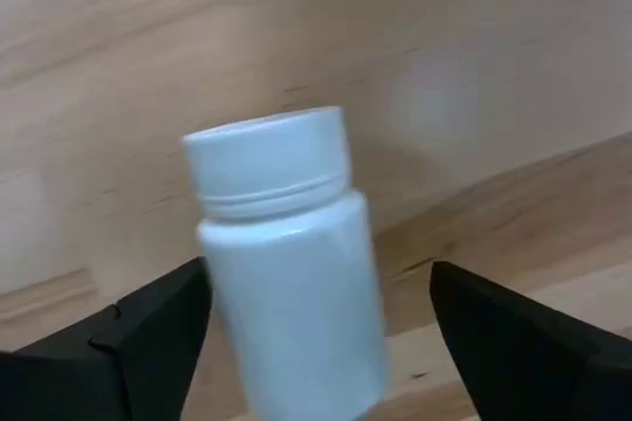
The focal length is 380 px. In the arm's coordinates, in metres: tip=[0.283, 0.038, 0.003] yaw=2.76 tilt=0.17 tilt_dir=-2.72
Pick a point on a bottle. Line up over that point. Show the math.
Bottle: at (283, 233)
Spot straight below the gripper: (327, 279)
Gap right in the picture ≈ -0.015 m
Gap up in the picture ≈ 0.022 m
Picture right, in the arm's axes = (cos(yaw), sin(yaw)) = (cos(2.76), sin(2.76)) = (-0.928, 0.372)
Picture up, in the arm's axes = (-sin(yaw), cos(yaw)) = (-0.372, -0.928)
Move = gap right * picture right + gap up * picture up = -0.015 * (-0.928, 0.372) + 0.022 * (-0.372, -0.928) = (0.006, -0.026) m
Goal = tip + move = (0.283, 0.038) + (0.006, -0.026) = (0.289, 0.012) m
Distance to move = sqrt(0.006^2 + (-0.026)^2) = 0.027 m
Already lined up (within 0.02 m)? 0.027 >= 0.02, so no
